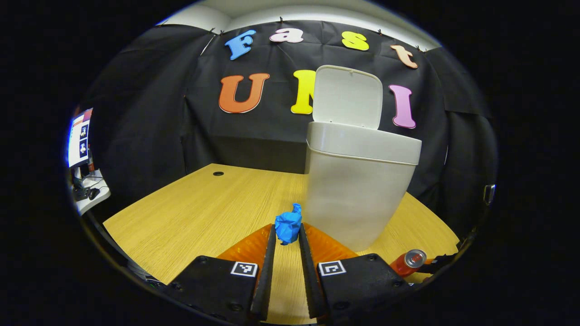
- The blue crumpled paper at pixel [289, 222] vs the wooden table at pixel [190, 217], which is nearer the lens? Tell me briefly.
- Closer: the blue crumpled paper
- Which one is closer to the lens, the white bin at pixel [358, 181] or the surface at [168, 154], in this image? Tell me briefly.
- Looks like the white bin at pixel [358, 181].
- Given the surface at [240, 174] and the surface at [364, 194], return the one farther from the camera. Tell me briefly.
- That's the surface at [240, 174].
